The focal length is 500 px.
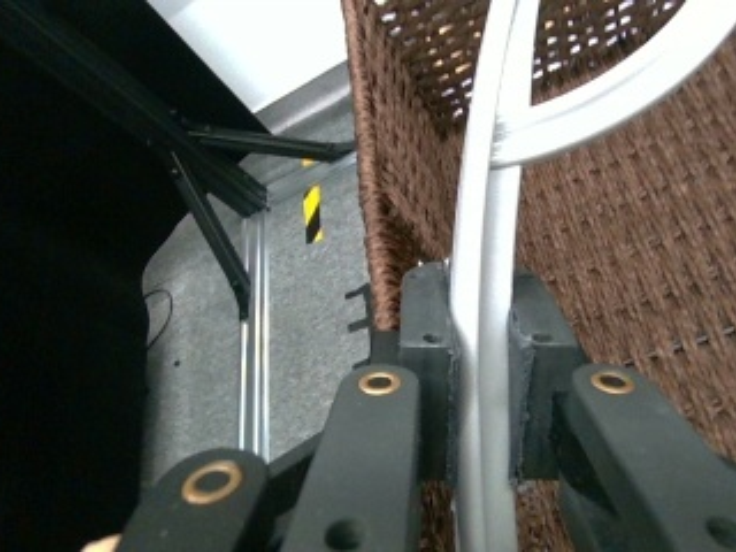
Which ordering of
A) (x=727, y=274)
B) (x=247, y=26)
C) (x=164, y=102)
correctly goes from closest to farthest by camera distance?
(x=727, y=274)
(x=164, y=102)
(x=247, y=26)

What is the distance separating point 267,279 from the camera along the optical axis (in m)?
1.301

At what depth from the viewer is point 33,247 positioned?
3.639 feet

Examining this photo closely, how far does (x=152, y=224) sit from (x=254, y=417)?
55.4 cm

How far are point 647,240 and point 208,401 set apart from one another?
115.5 centimetres

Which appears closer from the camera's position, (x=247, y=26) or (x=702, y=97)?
(x=702, y=97)

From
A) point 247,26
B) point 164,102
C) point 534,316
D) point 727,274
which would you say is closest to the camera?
point 534,316

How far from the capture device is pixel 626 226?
0.779 ft

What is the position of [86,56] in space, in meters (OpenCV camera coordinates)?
(-0.548, -0.430, 1.029)

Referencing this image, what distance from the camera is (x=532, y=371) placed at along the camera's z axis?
0.254ft

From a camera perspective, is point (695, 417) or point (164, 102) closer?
point (695, 417)

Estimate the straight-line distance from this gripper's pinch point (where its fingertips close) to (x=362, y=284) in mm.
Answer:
1023

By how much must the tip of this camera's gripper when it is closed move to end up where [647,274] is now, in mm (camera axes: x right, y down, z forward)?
(110, -8, 110)

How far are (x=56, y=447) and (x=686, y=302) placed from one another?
120.5cm

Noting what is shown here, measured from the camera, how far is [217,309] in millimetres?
1347

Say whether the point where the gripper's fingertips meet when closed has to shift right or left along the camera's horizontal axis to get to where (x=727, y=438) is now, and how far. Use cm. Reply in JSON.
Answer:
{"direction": "right", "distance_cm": 11.8}

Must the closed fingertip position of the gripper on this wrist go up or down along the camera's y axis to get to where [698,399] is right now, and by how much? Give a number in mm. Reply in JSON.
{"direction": "down", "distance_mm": 43}

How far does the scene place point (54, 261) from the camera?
1146 mm

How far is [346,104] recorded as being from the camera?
57.58 inches

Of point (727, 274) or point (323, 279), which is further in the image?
point (323, 279)

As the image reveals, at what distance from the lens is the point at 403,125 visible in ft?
0.799

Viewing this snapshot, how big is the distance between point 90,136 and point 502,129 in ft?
4.039

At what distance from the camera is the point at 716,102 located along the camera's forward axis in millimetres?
239

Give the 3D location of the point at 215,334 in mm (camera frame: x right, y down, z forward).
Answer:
(-383, 149, 1309)

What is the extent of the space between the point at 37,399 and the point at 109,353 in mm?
187

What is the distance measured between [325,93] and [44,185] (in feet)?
2.485

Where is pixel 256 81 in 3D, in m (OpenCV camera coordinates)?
(-0.314, -0.555, 1.458)
